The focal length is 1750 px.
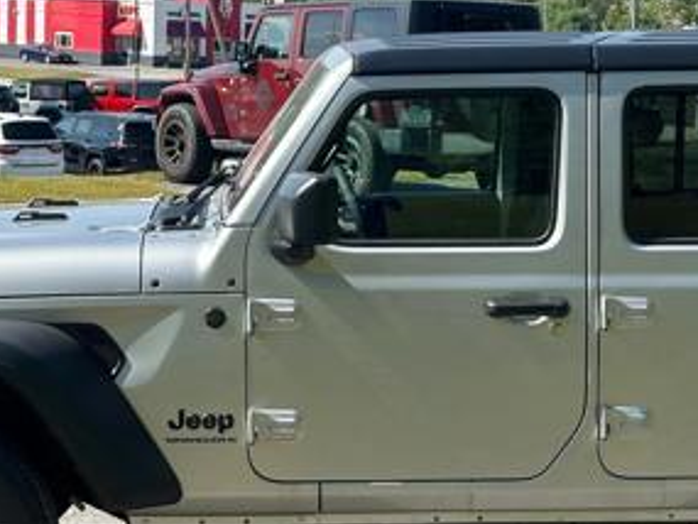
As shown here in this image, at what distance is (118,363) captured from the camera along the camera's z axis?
208 inches

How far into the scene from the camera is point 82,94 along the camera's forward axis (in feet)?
187

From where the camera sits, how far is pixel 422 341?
5257 millimetres

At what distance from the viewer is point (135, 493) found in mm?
5267

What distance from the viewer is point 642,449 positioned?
5.30 metres

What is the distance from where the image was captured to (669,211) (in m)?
5.31

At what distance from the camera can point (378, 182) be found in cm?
536

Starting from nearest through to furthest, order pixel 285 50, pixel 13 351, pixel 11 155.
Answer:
pixel 13 351 → pixel 285 50 → pixel 11 155

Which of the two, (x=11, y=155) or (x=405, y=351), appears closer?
(x=405, y=351)

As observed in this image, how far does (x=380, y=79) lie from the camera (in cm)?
536

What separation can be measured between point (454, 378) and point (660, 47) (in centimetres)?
120

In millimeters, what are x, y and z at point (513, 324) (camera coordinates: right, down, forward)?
(494, 188, 5256)

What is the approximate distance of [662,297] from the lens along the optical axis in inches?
207

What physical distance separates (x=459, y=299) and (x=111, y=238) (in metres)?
1.10

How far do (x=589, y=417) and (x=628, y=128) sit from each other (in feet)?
2.92

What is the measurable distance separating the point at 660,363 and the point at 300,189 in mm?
1206

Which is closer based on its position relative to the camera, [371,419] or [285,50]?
[371,419]

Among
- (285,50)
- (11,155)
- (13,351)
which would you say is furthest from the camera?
(11,155)

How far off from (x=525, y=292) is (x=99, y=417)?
131 centimetres

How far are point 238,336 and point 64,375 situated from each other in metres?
0.52

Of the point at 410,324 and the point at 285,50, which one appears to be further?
the point at 285,50

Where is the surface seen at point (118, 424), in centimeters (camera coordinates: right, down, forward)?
(-68, 48, 523)

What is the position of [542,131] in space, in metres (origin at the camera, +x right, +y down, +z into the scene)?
(0.59, -0.40, 5.33)
